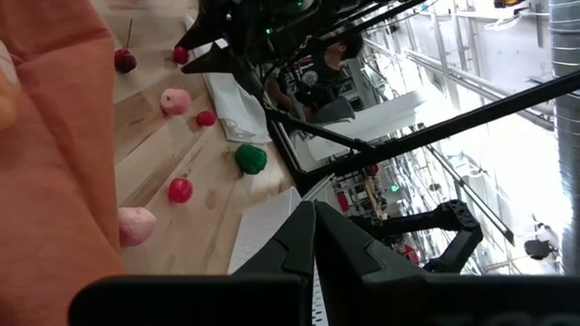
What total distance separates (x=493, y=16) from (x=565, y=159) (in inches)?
63.58

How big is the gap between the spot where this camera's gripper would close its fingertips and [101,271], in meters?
0.14

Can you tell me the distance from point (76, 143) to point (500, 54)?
151.45 inches

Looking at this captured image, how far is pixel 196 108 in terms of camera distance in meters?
0.42

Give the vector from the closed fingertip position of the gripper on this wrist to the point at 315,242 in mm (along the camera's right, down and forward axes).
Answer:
(-4, 2, -28)

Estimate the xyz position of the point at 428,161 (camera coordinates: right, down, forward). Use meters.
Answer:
(1.937, -0.058, 4.173)

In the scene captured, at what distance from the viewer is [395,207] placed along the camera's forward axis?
417.8cm

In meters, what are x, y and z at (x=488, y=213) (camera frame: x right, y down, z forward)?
(2.546, 0.620, 3.786)

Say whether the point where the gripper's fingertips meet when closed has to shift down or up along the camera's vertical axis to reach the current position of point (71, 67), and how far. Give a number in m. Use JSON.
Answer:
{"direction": "up", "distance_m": 0.089}

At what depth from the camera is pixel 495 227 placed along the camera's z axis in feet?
12.26

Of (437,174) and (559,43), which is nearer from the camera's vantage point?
(559,43)

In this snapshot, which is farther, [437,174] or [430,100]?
[437,174]

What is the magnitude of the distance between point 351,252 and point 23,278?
15.9cm

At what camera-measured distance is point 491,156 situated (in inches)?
140.51

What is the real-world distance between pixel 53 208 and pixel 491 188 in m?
4.44

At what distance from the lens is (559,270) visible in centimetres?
297.9

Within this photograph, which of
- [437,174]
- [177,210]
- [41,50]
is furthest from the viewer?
[437,174]

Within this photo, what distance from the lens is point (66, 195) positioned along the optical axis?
16.9cm

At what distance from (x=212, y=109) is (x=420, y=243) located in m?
4.04

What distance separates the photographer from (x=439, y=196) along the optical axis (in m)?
4.09

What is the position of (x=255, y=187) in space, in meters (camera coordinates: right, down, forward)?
(-0.068, 0.040, 0.534)

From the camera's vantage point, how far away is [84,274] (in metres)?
0.16

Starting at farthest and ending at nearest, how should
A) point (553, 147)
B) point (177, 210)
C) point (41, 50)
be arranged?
1. point (553, 147)
2. point (177, 210)
3. point (41, 50)

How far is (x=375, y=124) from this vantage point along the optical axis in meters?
3.62

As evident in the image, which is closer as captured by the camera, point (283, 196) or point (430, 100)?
point (283, 196)

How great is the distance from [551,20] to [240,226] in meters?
2.73

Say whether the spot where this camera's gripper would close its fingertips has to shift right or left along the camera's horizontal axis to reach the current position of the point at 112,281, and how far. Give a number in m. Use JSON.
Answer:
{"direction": "left", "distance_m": 0.031}
